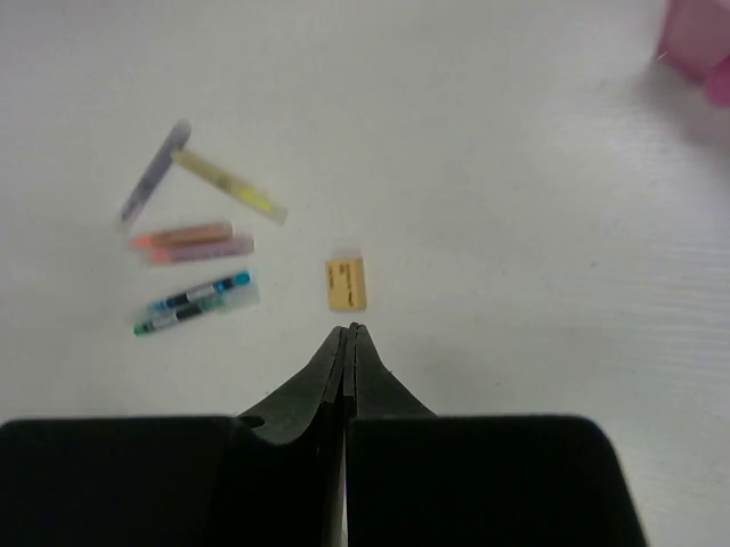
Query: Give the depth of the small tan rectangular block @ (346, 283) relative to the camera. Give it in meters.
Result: Around 0.282 m
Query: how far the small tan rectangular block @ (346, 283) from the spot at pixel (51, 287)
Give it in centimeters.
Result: Around 35.5 cm
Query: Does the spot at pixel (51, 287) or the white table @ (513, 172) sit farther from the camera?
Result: The spot at pixel (51, 287)
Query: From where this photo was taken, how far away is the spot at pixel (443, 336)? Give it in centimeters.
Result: Around 26.8 cm
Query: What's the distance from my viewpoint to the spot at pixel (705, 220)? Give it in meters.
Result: Around 0.206 m
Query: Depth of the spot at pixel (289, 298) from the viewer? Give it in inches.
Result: Around 12.5 in
